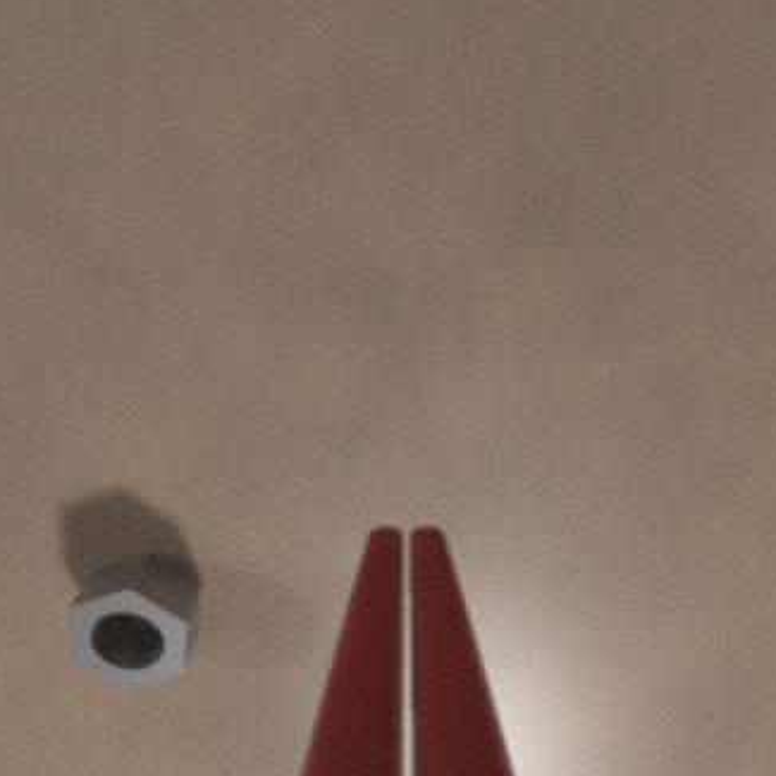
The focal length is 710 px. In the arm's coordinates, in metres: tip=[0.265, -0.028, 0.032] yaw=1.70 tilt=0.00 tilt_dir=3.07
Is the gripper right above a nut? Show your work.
Nut: pixel (127, 641)
Where the gripper would land: (405, 364)
Gap right in the image: about -0.084 m
Gap up in the image: about -0.085 m
Image right, in the arm's axes = (cos(yaw), sin(yaw)) = (cos(1.70), sin(1.70)) = (-0.129, 0.992)
Image up, in the arm's axes = (-sin(yaw), cos(yaw)) = (-0.992, -0.129)
Move = gap right * image right + gap up * image up = -0.084 * (-0.129, 0.992) + (-0.085) * (-0.992, -0.129) = (0.095, -0.072) m
Target = tip + move = (0.265, -0.028) + (0.095, -0.072) = (0.360, -0.100) m
Length of the move = sqrt(0.095^2 + (-0.072)^2) = 0.119 m
Lined up (within 0.02 m)? 0.119 >= 0.02, so no
